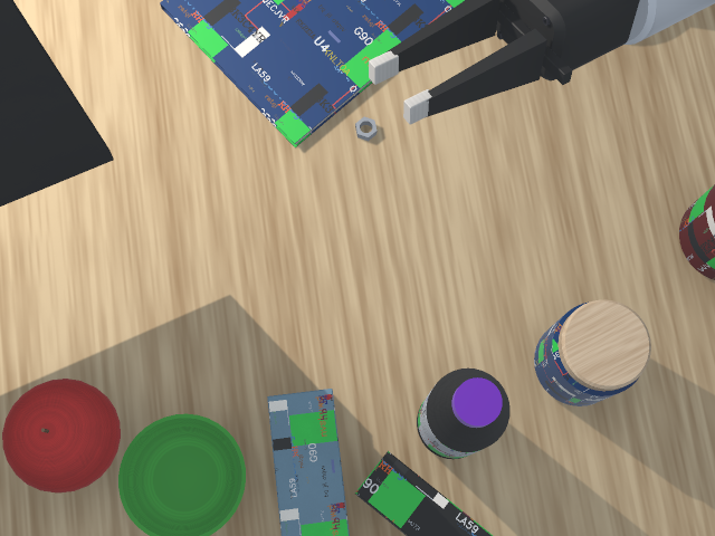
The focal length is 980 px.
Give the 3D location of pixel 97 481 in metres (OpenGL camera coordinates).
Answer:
(-0.193, -0.159, -0.737)

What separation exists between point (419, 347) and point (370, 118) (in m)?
0.191

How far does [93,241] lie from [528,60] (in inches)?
16.04

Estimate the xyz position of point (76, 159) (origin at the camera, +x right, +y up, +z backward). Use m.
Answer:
(-0.185, 0.072, -0.650)

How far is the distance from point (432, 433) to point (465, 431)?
40 millimetres

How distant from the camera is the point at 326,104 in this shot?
80.1 cm

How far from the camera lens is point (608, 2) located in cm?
52.0

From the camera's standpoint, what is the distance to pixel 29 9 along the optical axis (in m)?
0.829

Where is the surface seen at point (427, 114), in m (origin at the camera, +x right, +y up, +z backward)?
(0.037, 0.080, -0.513)

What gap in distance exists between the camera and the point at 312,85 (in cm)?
80.5

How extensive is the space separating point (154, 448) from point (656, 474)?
1.247 ft

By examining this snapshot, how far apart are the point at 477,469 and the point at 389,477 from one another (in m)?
0.081

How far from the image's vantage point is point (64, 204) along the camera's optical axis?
788mm

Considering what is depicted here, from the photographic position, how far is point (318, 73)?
80.7cm

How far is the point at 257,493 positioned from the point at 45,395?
0.170 meters

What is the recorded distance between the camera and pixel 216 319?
0.767 metres

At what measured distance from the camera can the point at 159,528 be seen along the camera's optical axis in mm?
716

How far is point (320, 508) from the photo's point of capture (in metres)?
0.698
